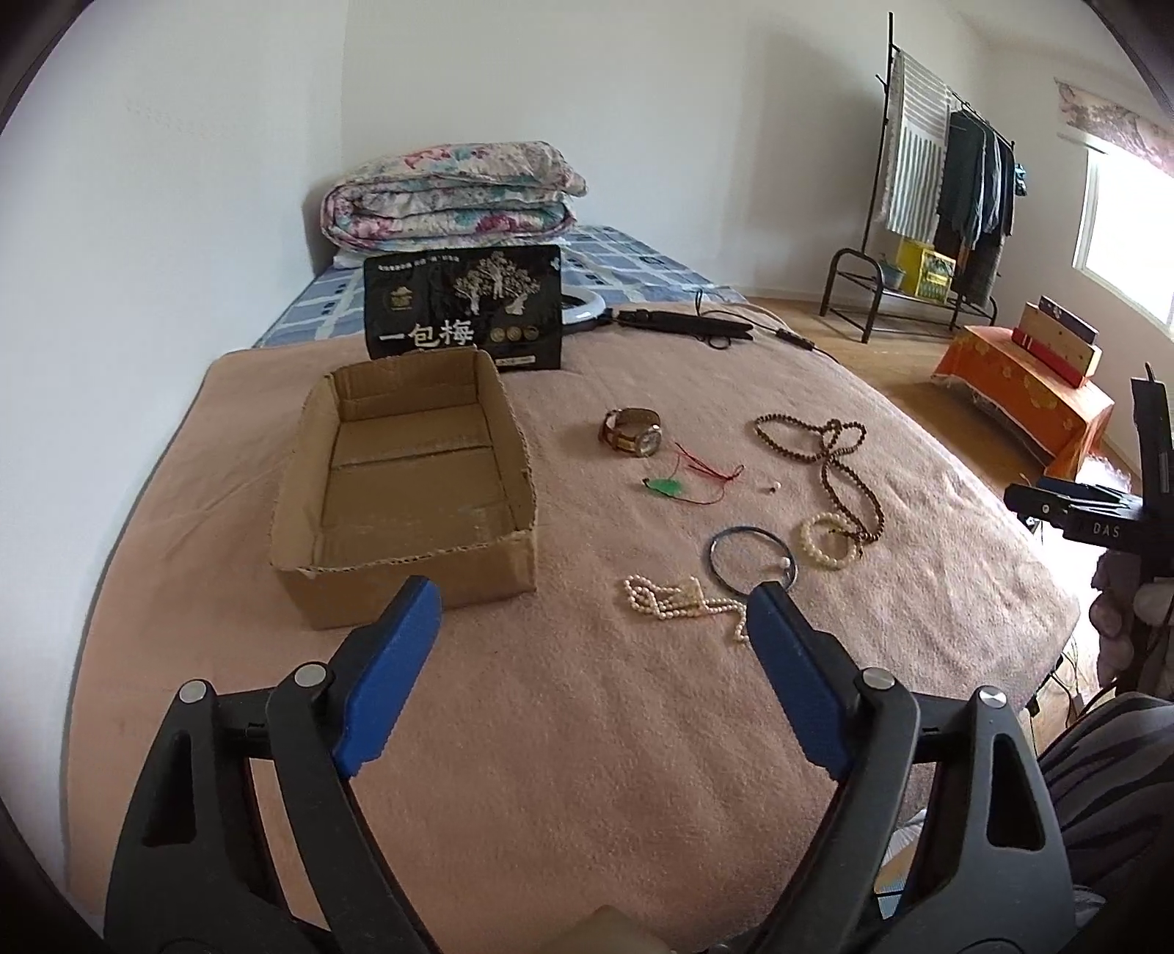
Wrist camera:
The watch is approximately 5.8 centimeters in width.
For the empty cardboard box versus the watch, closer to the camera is the empty cardboard box.
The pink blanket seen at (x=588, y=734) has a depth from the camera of 21.7 centimeters.
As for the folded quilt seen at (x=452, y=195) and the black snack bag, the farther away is the folded quilt.
